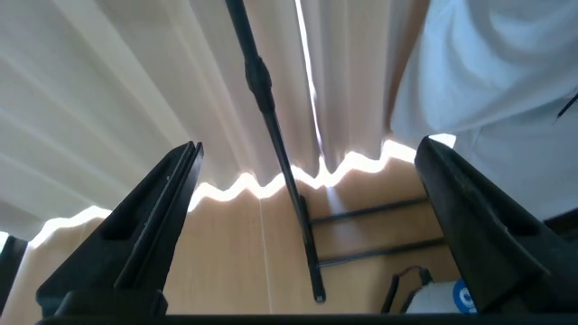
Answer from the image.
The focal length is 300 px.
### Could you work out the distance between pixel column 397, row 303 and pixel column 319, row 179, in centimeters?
Best guess: 47.1 cm.

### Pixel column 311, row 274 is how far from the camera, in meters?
Its depth is about 0.943 m.

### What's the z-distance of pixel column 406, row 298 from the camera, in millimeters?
It's about 843 mm away.

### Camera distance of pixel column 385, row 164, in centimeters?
110.1 cm or so.

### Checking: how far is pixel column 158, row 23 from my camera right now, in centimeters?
That's 51.5 cm.

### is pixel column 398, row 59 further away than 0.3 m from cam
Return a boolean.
true

